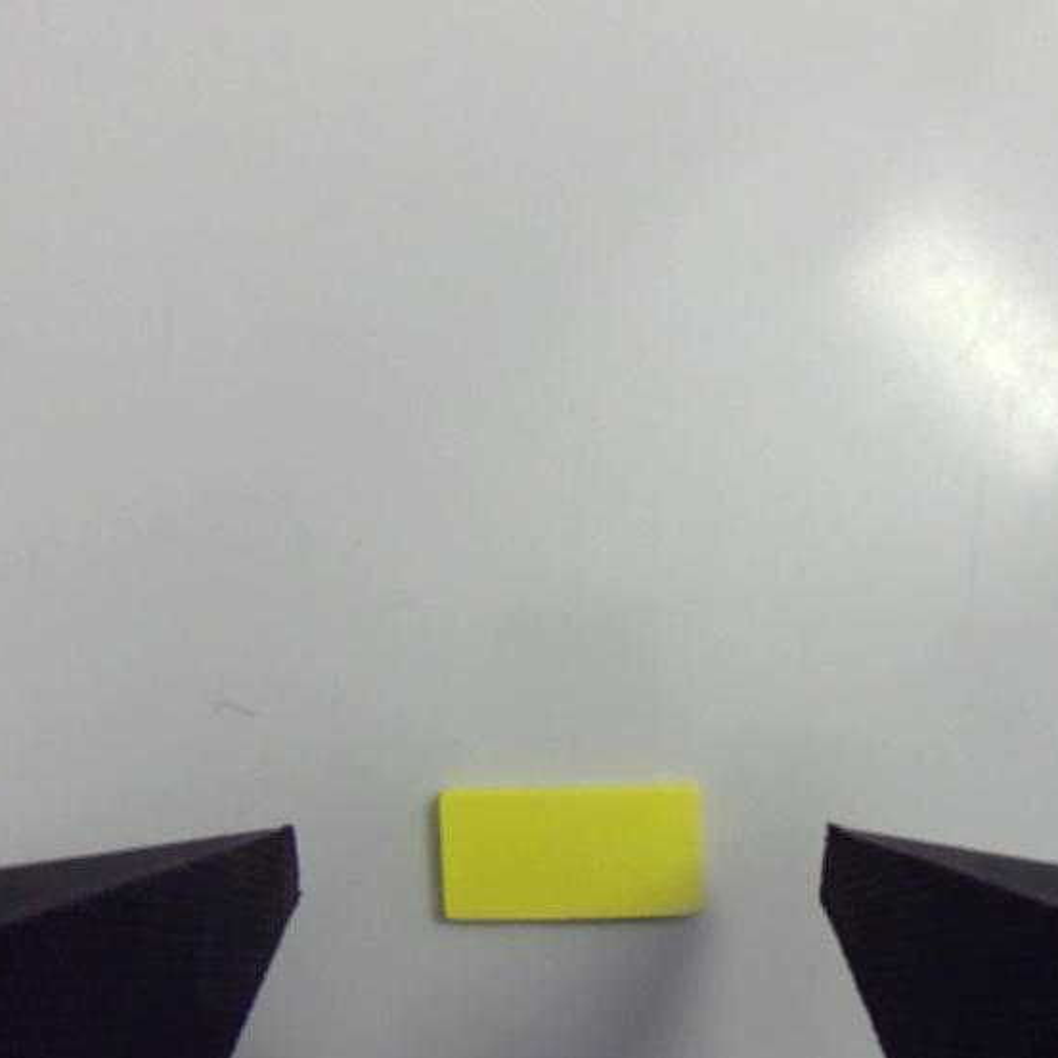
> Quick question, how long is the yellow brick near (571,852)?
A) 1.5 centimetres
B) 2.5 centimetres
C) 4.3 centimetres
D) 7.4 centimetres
C) 4.3 centimetres
